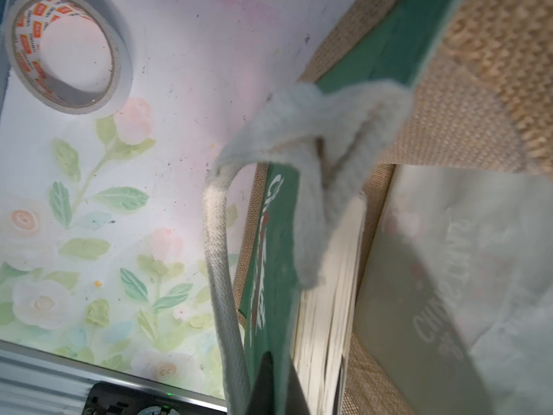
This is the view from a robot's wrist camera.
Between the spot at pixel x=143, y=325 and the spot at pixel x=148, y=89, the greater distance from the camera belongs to the spot at pixel x=143, y=325.
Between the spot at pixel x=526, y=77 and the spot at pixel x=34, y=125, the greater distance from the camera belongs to the spot at pixel x=34, y=125.
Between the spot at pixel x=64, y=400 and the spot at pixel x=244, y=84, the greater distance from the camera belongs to the spot at pixel x=64, y=400.
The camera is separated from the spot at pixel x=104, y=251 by 11 inches.
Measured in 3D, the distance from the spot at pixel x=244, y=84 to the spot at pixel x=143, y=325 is 12 inches.
